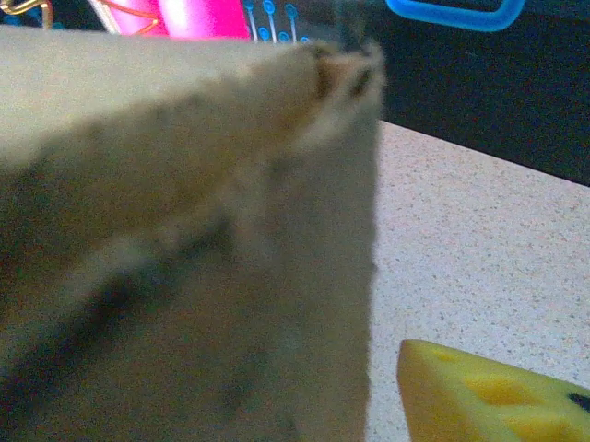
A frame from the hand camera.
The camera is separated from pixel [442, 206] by 40 cm.
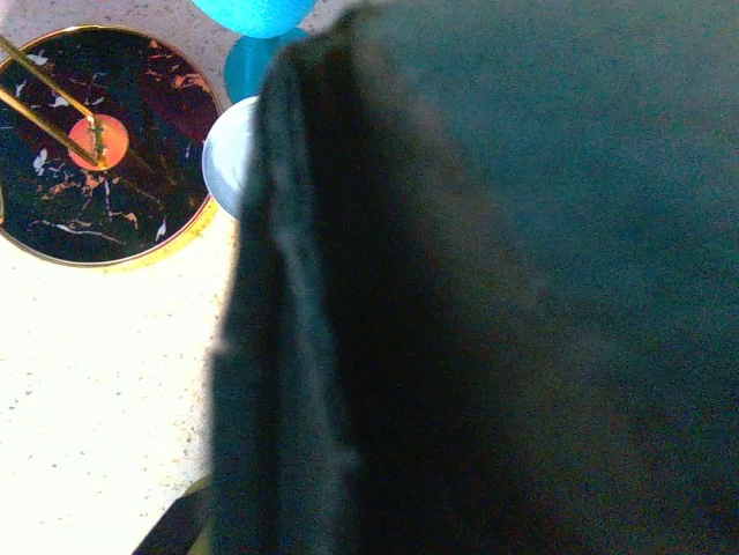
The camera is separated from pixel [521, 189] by 21 cm.
